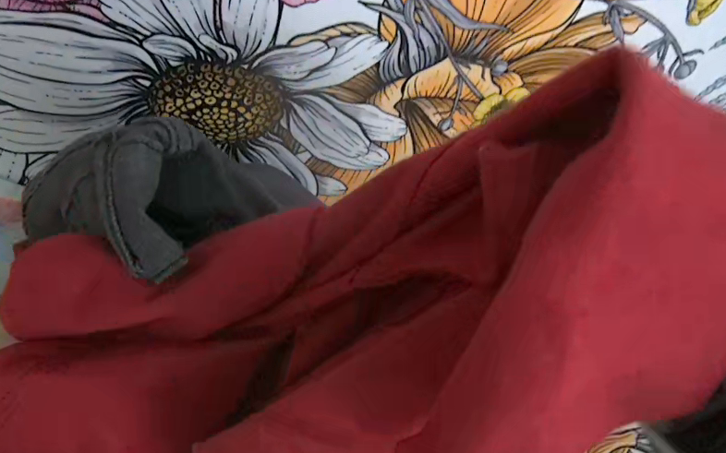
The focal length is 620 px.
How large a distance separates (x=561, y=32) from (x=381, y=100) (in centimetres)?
15.4

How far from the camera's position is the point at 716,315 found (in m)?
0.153

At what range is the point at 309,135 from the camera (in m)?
0.536

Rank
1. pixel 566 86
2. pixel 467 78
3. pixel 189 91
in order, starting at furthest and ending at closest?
pixel 467 78 → pixel 189 91 → pixel 566 86

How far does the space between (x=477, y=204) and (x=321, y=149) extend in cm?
36.9

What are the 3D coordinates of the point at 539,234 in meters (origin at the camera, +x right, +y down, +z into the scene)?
(0.040, 0.002, 0.146)

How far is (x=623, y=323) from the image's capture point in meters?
0.145

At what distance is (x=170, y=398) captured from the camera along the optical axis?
237 millimetres

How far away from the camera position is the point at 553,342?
14.0cm

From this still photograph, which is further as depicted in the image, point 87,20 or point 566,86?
point 87,20

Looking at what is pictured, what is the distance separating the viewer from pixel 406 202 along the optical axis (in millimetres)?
202

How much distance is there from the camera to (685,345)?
6.02 inches

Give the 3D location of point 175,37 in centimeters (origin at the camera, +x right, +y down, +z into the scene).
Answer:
(-13.1, -12.1, 43.3)

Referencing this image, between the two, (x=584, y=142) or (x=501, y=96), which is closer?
(x=584, y=142)

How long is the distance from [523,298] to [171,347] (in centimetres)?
15.3

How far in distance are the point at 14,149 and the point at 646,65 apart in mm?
455

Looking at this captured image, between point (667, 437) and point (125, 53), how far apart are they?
15.71 inches

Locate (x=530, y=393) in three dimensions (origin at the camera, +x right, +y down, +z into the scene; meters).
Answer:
(0.038, 0.036, 0.143)

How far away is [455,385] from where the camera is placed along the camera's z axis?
15.7 cm

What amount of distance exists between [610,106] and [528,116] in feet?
0.067

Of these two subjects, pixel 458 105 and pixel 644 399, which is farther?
pixel 458 105

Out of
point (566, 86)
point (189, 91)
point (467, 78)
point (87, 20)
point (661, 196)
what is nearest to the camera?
point (661, 196)

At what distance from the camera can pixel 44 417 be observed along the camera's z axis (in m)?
0.238
